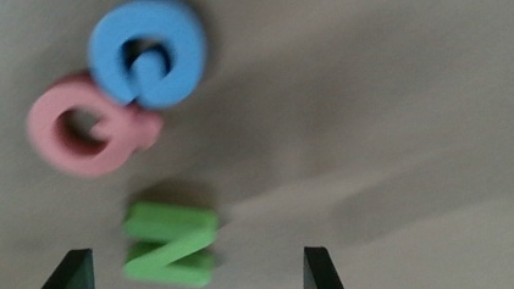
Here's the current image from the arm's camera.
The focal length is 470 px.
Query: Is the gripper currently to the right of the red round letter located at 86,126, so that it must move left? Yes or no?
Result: yes
